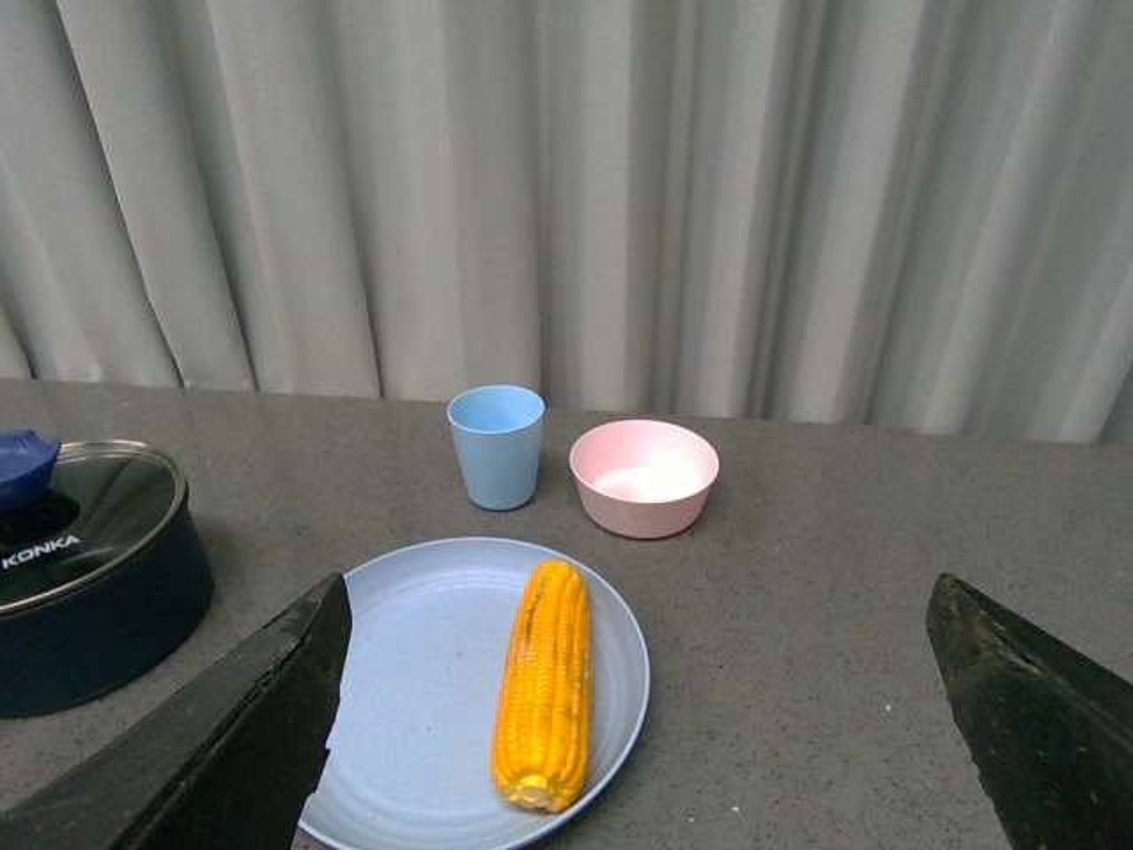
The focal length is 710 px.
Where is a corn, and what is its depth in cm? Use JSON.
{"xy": [540, 744], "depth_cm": 34.0}
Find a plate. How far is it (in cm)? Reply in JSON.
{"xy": [408, 778], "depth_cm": 36.8}
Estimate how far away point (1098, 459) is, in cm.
64.2
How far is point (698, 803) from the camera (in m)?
0.358
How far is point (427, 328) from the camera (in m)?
0.708
